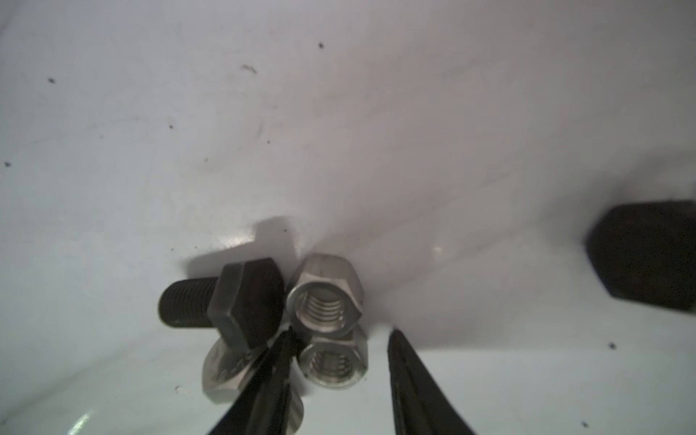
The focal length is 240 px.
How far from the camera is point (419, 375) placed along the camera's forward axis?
70 mm

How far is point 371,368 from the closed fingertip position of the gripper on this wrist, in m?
0.022

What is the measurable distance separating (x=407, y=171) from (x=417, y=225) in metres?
0.017

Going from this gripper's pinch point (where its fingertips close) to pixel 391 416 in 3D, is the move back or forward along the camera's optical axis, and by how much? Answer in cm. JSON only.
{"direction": "forward", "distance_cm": 1.9}

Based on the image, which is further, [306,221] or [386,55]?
[306,221]

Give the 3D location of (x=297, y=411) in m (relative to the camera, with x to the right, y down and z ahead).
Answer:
(-0.018, 0.083, 0.104)

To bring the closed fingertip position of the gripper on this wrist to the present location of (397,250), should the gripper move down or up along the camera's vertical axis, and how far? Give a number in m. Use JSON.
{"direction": "up", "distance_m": 0.037}

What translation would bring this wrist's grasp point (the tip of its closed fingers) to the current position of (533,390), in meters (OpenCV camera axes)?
(0.080, 0.019, 0.004)

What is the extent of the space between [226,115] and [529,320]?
0.119 m

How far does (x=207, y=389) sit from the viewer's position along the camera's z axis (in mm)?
82

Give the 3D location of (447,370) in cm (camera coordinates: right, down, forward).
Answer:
(4.4, 6.3, 9.9)

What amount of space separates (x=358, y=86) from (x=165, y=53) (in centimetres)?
5.2

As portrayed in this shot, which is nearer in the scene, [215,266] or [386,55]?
[386,55]

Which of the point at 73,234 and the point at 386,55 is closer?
the point at 386,55

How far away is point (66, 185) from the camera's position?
0.274ft

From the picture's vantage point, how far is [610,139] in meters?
0.062

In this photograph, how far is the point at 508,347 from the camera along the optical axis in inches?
3.61

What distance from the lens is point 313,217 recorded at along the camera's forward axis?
8.0 cm

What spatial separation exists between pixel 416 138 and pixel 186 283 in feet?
0.288

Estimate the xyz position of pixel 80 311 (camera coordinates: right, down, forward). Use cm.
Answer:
(-11.4, 4.4, 10.7)

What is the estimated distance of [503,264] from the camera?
3.11 inches

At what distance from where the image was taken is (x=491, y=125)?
0.064 meters

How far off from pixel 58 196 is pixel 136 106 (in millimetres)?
48

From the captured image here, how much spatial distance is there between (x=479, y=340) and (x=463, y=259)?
3.6 cm

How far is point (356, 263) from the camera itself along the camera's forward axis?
0.278ft
